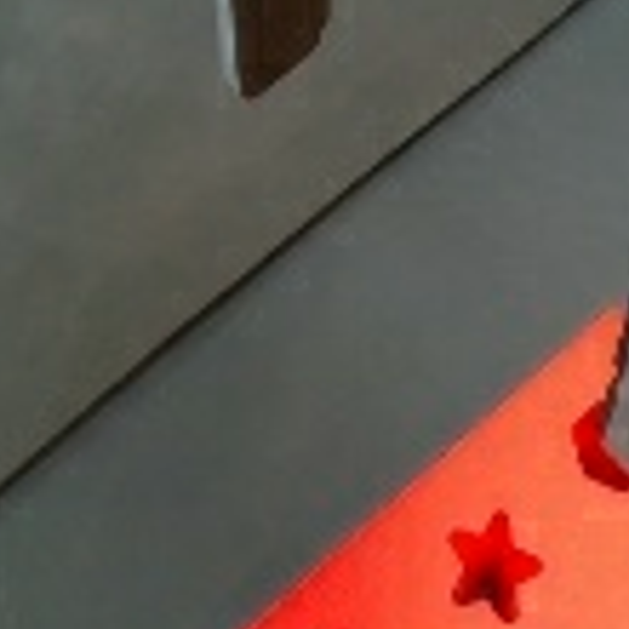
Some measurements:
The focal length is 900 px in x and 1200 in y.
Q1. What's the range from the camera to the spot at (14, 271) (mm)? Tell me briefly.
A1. 432 millimeters, roughly.

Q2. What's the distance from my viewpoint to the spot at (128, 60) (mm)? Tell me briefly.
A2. Maybe 452 millimeters.

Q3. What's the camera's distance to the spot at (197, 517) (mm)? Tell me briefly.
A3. 424 millimeters, roughly.

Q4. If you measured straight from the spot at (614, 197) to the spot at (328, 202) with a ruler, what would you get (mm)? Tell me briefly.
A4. About 164 millimeters, straight-line.

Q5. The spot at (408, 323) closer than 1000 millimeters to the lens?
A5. Yes.

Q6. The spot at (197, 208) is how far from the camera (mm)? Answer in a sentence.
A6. I'd say 470 millimeters.

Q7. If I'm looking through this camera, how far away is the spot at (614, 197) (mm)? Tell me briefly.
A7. 506 millimeters or so.

